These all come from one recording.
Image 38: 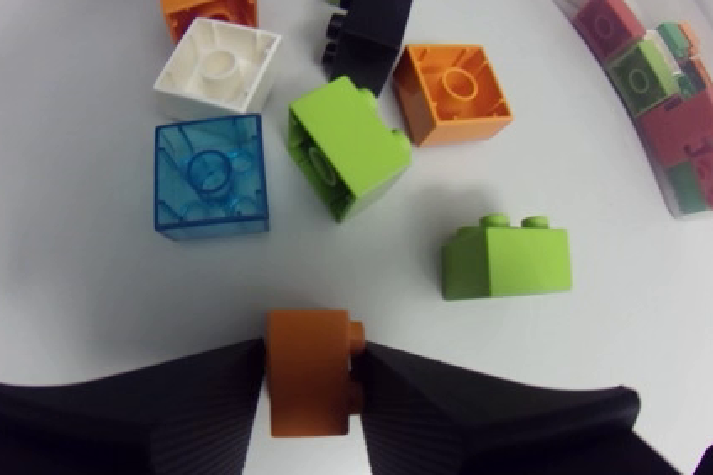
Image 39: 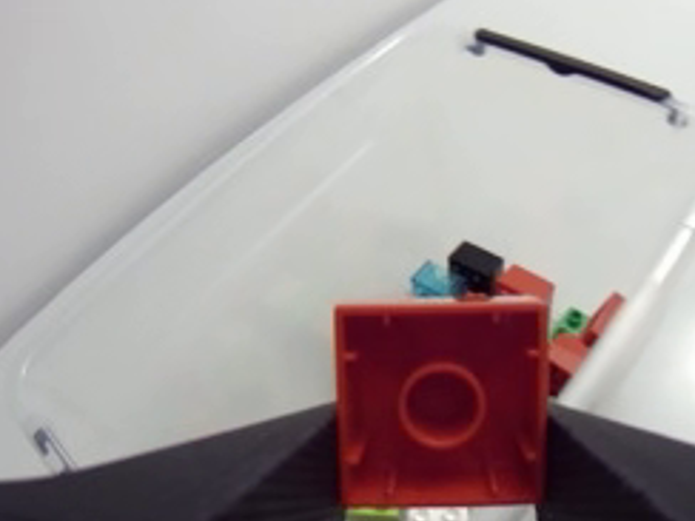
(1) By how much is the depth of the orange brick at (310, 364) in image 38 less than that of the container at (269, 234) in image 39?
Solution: 21.2 cm.
